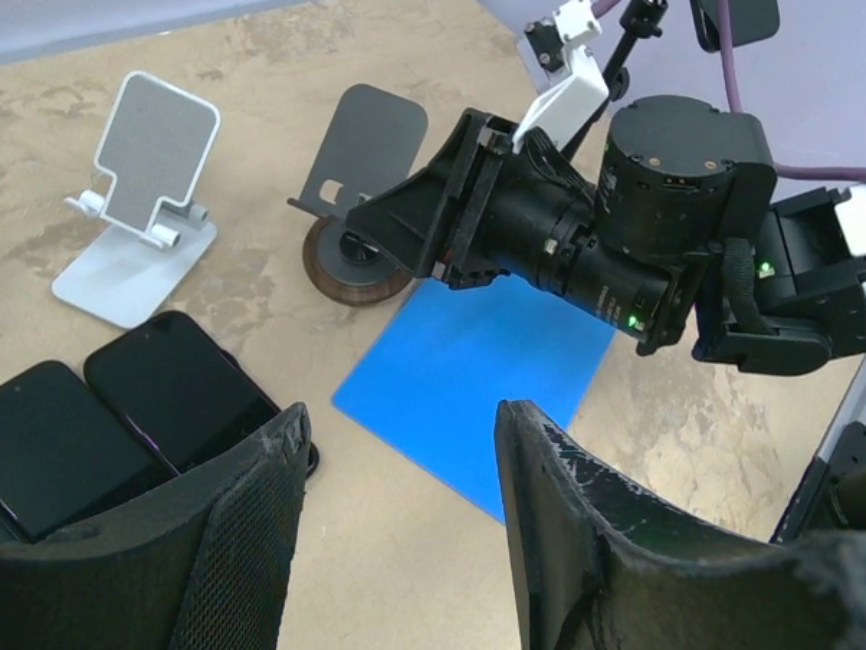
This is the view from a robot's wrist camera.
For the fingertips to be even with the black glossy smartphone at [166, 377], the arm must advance fifteen centimetres.
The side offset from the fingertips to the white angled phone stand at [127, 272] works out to twenty-two centimetres to the left.
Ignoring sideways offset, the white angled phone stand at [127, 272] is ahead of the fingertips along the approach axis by twenty-three centimetres.
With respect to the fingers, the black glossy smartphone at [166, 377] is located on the left.
